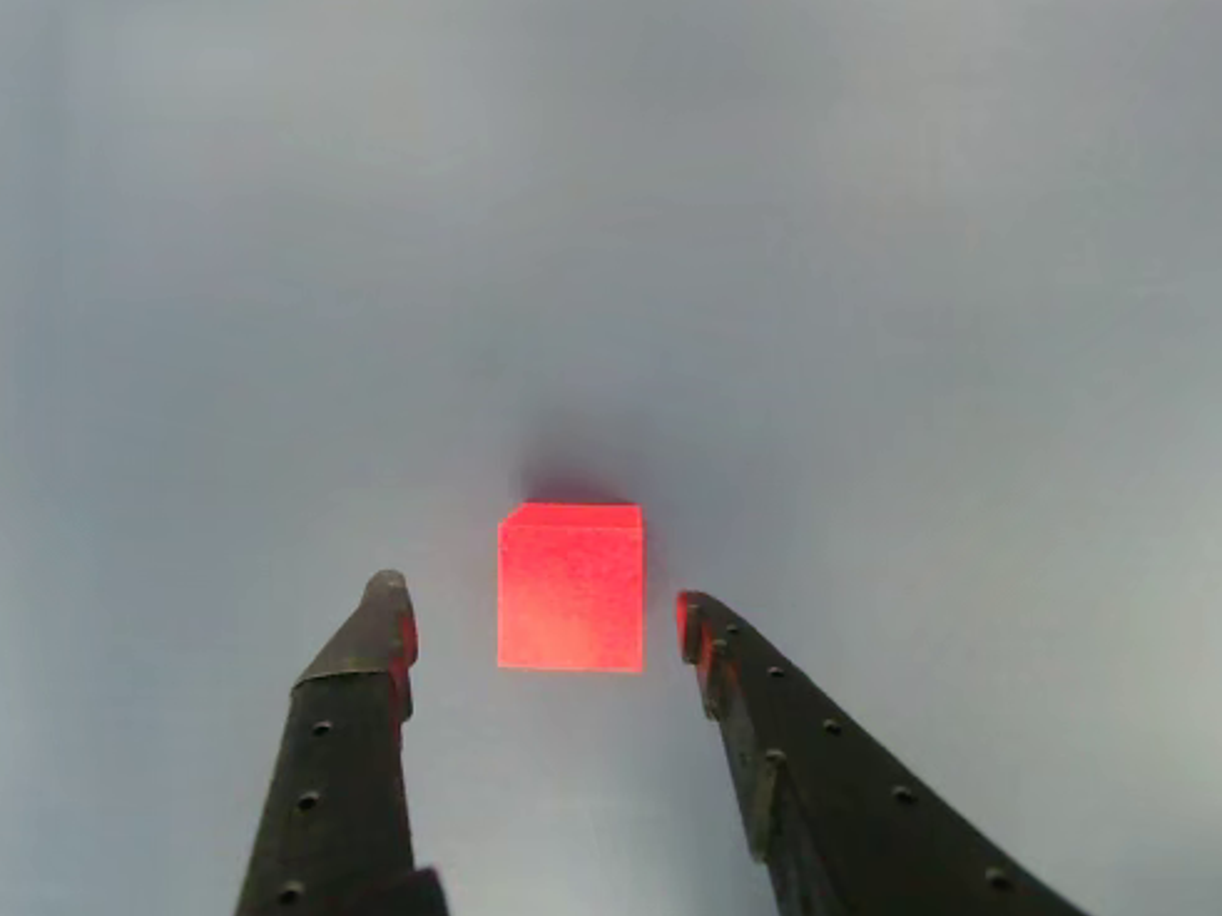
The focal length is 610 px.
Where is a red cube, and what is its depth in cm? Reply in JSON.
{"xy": [571, 588], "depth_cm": 13.6}
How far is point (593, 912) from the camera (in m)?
0.181
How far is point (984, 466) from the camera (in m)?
0.172
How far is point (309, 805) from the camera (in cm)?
7.5
